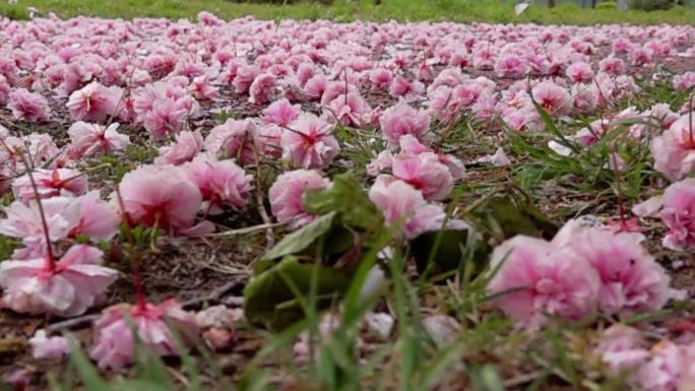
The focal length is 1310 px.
[request] Let me know whether the pink and white flower seen at (x=145, y=328) is farther from the camera than 0.3 metres.
[reply] yes
[request] What is the Euclidean distance between the pink blossom seen at (x=619, y=268) and the pink and white flower seen at (x=145, y=328) (meters)? Just the number.
[reply] 0.201
[request] How far is the clump of blossoms seen at (x=577, y=275) from me, looking through this camera (meters)? Just the number.
[reply] 0.542
[request] How far apart, point to point, are the clump of blossoms seen at (x=577, y=275) and the green leaf seen at (x=281, y=296) (meters)? Just the number.
[reply] 0.130
[request] So how far is the small twig seen at (x=186, y=305) from the dark green foliage seen at (x=315, y=257) (meters)? Just the number.
[reply] 0.072
[request] How far is the surface at (x=137, y=205) away from the surface at (x=453, y=276) (meters)? Just the number.
[reply] 0.168
